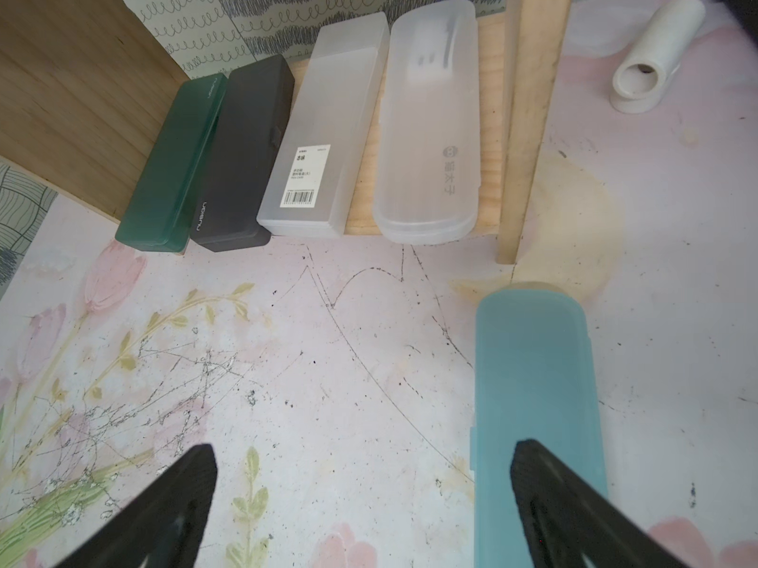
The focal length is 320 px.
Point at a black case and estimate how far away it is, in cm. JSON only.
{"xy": [258, 87], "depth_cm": 32.0}
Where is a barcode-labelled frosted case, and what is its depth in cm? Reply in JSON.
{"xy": [306, 202], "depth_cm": 24.7}
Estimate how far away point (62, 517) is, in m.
0.330
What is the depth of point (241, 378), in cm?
31.8
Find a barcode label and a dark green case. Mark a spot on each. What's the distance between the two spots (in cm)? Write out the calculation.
Barcode label: pixel (309, 162), depth ≈ 26.0 cm
Dark green case: pixel (157, 216), depth ≈ 30.6 cm
Difference across the image ≈ 15.7 cm
Depth difference = 30.6 - 26.0 = 4.6 cm
Distance = √(difference across the image² + depth difference²) = √(15.7² + 4.6²) = 16.4 cm
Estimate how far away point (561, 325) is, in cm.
22.8
